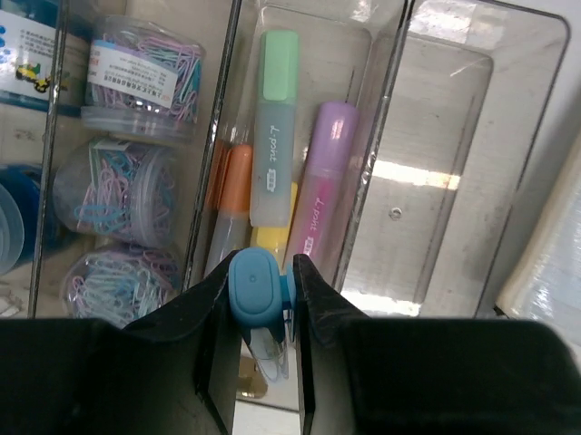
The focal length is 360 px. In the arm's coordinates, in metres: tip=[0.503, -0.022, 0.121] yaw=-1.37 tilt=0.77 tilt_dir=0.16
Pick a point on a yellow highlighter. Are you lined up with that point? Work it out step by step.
Yellow highlighter: pixel (269, 237)
Spot straight below the gripper: (270, 261)
Error right in the picture ≈ -0.001 m
Error up in the picture ≈ -0.002 m
Picture right, in the arm's axes = (cos(yaw), sin(yaw)) = (cos(-1.37), sin(-1.37)) = (0.199, -0.980)
Picture up, in the arm's axes = (-sin(yaw), cos(yaw)) = (0.980, 0.199)
Move = error right * picture right + error up * picture up = -0.001 * (0.199, -0.980) + (-0.002) * (0.980, 0.199) = (-0.002, 0.001) m
Target = tip + move = (0.503, -0.022) + (-0.002, 0.001) = (0.501, -0.021) m
Length of the move = sqrt((-0.002)^2 + 0.001^2) = 0.002 m
Lined up (within 0.02 m)? 0.002 < 0.02, so yes
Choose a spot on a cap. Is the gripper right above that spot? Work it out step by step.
Cap: pixel (338, 118)
Spot straight below the gripper: (270, 261)
Error right in the picture ≈ 0.040 m
Error up in the picture ≈ 0.069 m
Picture right, in the arm's axes = (cos(yaw), sin(yaw)) = (cos(-1.37), sin(-1.37)) = (0.199, -0.980)
Picture up, in the arm's axes = (-sin(yaw), cos(yaw)) = (0.980, 0.199)
Move = error right * picture right + error up * picture up = 0.040 * (0.199, -0.980) + 0.069 * (0.980, 0.199) = (0.076, -0.025) m
Target = tip + move = (0.503, -0.022) + (0.076, -0.025) = (0.579, -0.047) m
Length of the move = sqrt(0.076^2 + (-0.025)^2) = 0.080 m
Lined up (within 0.02 m)? 0.080 >= 0.02, so no
